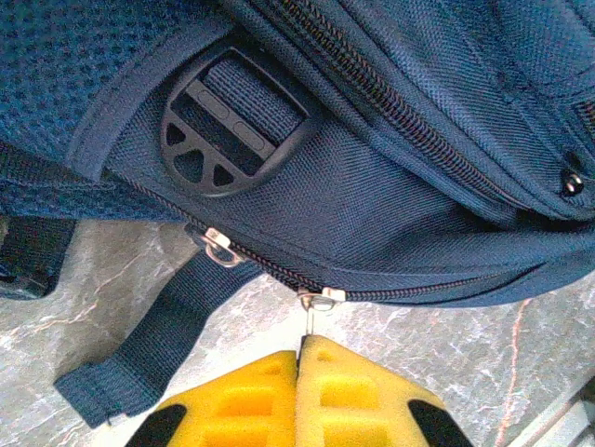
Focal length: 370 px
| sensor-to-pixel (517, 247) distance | 11.1cm. |
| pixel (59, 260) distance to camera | 13.8cm. |
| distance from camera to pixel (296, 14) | 7.2cm. |
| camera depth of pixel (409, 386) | 6.8cm. |
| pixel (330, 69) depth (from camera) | 7.8cm. |
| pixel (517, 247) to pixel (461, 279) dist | 2.1cm. |
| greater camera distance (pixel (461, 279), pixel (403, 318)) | Pixel (403, 318). |
